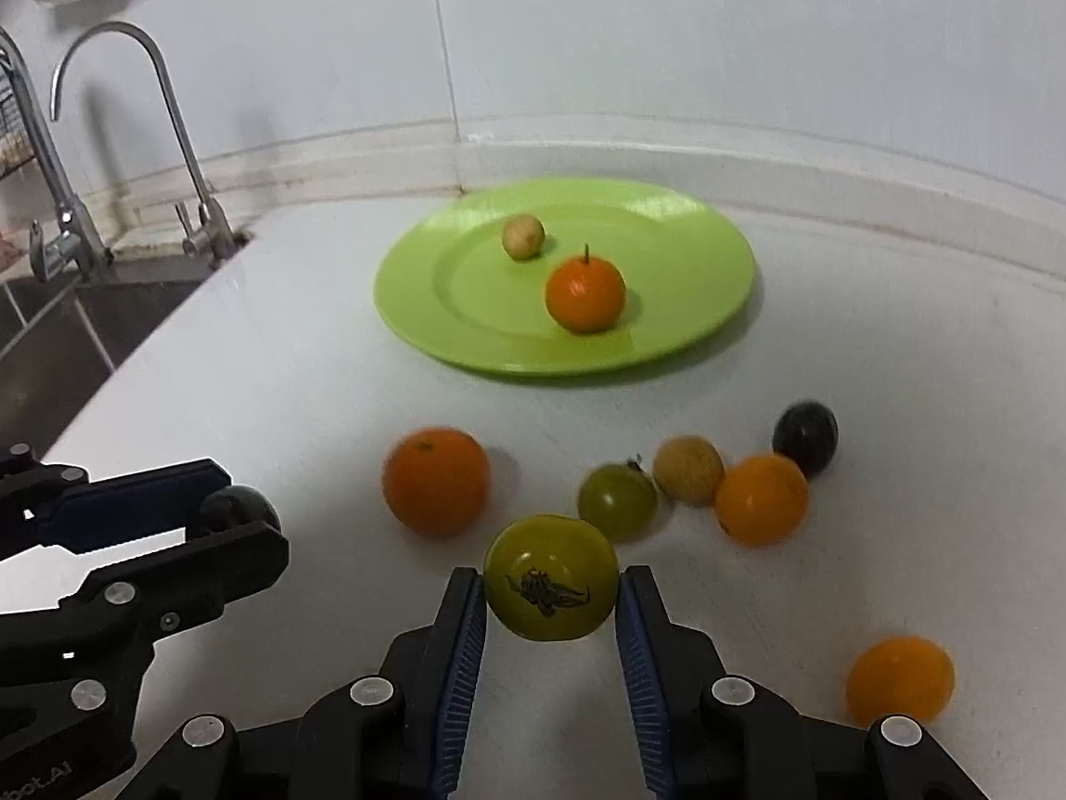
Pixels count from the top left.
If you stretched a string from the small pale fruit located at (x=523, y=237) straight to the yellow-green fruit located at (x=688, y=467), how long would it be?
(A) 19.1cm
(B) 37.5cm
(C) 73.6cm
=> A
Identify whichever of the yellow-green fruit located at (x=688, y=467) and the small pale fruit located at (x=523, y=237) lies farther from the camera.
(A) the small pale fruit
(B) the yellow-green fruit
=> A
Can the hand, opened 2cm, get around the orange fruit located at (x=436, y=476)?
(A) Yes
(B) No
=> B
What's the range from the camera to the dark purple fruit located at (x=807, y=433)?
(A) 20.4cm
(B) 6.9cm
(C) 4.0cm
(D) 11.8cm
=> A
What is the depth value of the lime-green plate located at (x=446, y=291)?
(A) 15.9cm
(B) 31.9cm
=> B
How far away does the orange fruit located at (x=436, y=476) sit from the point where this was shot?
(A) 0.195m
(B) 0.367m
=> A
